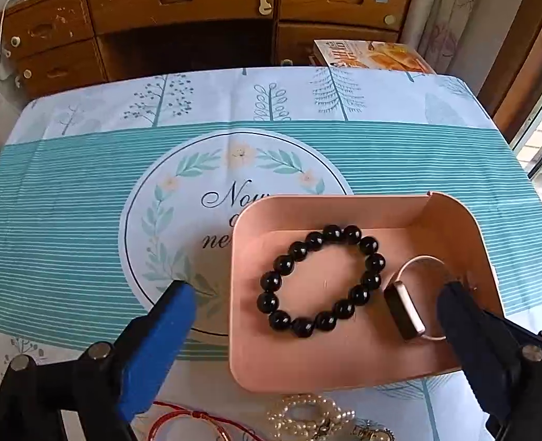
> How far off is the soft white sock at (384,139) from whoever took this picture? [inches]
This image doesn't seem to have a soft white sock in it.
> quick q: the pink tray at (263,371) under 11 inches from the cam? Yes or no?
yes
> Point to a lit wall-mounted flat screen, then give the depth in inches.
There isn't a lit wall-mounted flat screen in this view.
> Between the surface at (76,211) and the surface at (427,323), how far is it? [inches]
~12.5 inches
